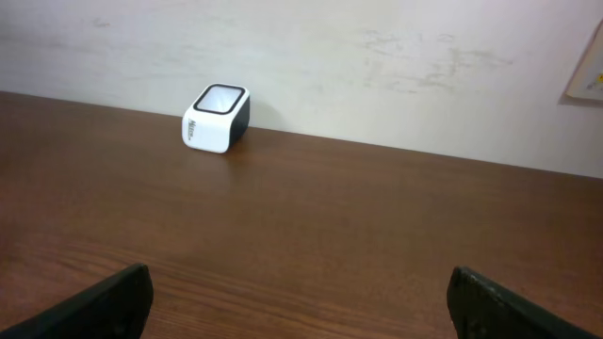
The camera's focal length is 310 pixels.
Along the optical axis, the surface at x=98, y=105 is offset behind the surface at x=545, y=238 by 29.3 centimeters.
Between the surface at x=336, y=162 and the surface at x=161, y=241, the one lying at greater depth is the surface at x=336, y=162.
The distance from the camera to the surface at x=177, y=101 exceeds that to the surface at x=299, y=33 by 11.1 centimeters.
In this image, the depth of the surface at x=538, y=159 is roughly 57.8 centimeters.
